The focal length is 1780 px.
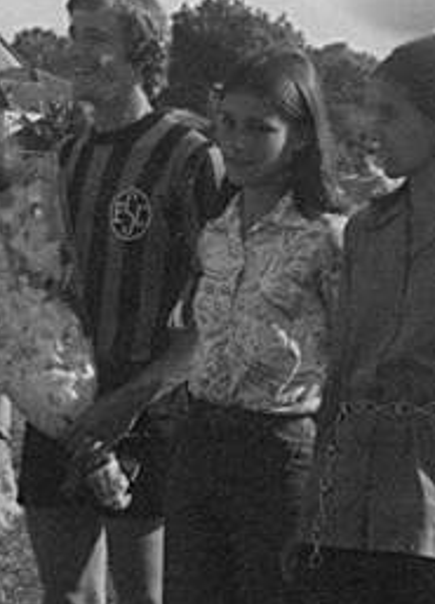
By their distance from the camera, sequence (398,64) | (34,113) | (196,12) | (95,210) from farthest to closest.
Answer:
(34,113) > (196,12) > (95,210) > (398,64)

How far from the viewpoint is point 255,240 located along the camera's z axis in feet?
10.1

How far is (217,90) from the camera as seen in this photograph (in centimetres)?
319

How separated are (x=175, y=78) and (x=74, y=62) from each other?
30.2 inches

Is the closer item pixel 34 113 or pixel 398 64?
pixel 398 64

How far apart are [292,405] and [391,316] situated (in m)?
0.35

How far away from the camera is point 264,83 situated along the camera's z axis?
120 inches

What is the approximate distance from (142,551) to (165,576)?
0.20 metres

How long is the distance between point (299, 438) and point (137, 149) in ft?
2.11

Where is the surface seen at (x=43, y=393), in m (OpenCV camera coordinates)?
(-0.32, 0.17, 3.27)

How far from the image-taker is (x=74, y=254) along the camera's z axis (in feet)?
10.9

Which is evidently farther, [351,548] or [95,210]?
[95,210]

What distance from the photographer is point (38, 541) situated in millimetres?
3441

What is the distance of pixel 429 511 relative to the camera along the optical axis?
271 centimetres

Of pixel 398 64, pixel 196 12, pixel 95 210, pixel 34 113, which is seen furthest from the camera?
pixel 34 113

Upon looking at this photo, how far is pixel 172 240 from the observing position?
329cm

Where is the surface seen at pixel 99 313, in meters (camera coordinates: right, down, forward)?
(-0.22, 0.02, 3.33)

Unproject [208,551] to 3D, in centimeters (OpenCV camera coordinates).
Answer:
(-2, 43, 311)

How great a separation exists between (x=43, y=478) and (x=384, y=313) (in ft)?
2.89

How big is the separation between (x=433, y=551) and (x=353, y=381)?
0.30 meters

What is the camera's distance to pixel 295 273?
3.04 meters

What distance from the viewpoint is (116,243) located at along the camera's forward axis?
10.8 feet

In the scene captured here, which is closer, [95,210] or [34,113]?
[95,210]
